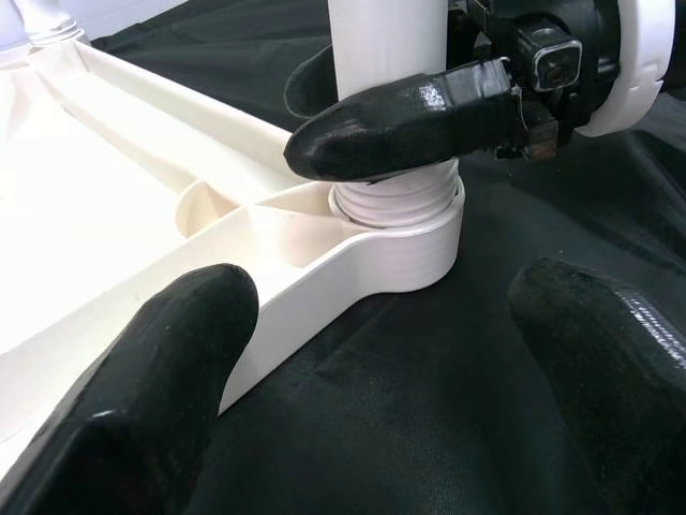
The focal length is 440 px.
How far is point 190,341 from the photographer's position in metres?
0.062

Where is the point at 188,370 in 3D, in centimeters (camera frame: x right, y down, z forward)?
(-2.1, 1.5, 5.9)

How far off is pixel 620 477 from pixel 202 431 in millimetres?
57

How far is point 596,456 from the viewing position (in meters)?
0.061

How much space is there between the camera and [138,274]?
3.00 inches

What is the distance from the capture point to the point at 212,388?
0.230ft

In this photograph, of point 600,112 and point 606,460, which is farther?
point 600,112

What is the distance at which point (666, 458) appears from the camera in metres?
0.048

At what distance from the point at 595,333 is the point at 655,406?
13 mm

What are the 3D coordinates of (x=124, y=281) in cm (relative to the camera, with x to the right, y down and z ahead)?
(-3.7, 0.4, 7.4)

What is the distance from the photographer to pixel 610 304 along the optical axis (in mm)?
62

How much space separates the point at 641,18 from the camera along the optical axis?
0.082 m

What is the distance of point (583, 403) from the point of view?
0.064 meters

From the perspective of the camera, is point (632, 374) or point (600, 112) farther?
point (600, 112)

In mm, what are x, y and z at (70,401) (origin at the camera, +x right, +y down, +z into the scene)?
(-31, 16, 49)

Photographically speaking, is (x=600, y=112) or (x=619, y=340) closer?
(x=619, y=340)

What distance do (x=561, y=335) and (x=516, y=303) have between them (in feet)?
0.064

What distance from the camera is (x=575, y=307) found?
0.067 m
